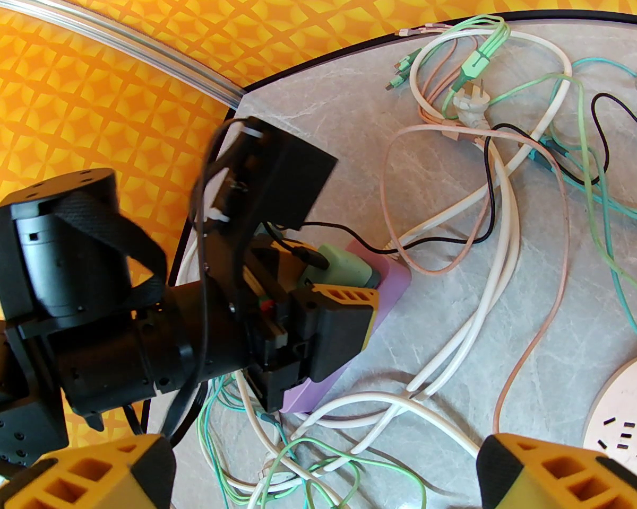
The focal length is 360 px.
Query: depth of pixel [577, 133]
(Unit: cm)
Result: 20.1 cm.
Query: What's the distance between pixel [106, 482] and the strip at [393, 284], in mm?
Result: 229 mm.
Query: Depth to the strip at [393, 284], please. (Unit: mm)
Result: 258 mm.
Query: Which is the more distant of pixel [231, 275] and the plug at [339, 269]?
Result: The plug at [339, 269].
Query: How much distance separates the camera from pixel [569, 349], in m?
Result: 0.175 m.
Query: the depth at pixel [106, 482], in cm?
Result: 5.6 cm.
